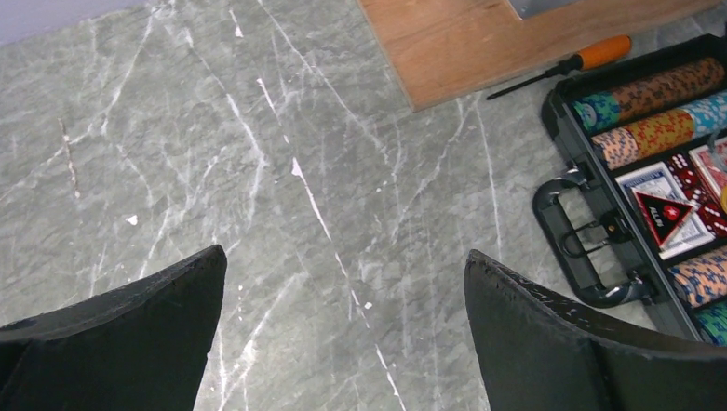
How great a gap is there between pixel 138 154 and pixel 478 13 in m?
0.433

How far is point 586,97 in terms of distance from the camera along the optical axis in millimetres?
433

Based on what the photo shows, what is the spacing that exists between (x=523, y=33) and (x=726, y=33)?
0.213m

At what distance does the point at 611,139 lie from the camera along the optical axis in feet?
1.352

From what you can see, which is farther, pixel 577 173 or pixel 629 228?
pixel 577 173

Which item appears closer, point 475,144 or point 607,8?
point 475,144

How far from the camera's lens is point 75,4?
46.6 cm

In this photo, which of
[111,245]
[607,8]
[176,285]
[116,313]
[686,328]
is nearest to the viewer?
[116,313]

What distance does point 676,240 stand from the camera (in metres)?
0.401

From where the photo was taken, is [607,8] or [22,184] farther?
[607,8]

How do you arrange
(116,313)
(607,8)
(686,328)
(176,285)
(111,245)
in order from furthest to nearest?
1. (607,8)
2. (111,245)
3. (686,328)
4. (176,285)
5. (116,313)

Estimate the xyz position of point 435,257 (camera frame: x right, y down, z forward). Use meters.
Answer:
(0.074, 0.053, 0.415)

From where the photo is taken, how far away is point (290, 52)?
1.581 feet

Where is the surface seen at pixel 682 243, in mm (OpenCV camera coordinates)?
(320, 38, 400)

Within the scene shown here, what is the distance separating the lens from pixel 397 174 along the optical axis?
17.35 inches

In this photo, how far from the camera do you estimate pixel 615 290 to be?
38.4cm

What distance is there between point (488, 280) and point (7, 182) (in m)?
0.515

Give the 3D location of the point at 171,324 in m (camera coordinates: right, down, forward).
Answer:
(-0.050, 0.031, 0.105)

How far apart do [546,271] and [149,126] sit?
18.03 inches

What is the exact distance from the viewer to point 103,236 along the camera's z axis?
40.8cm

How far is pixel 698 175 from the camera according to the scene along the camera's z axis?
42.9 cm

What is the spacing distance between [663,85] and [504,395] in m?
0.472

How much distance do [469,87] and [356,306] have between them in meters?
0.277
